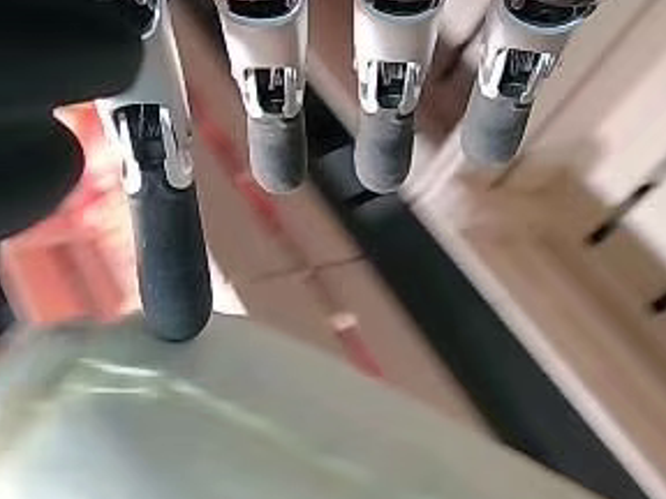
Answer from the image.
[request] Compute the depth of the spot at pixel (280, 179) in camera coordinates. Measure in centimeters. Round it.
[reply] 17 cm.
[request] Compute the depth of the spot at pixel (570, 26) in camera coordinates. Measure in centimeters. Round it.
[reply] 14 cm.
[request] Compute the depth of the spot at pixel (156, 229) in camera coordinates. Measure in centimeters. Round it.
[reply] 14 cm.
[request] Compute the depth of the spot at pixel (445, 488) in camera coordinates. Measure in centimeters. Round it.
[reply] 13 cm.
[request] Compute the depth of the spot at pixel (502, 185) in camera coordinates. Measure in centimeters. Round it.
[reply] 60 cm.
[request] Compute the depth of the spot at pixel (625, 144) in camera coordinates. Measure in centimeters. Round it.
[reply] 62 cm.
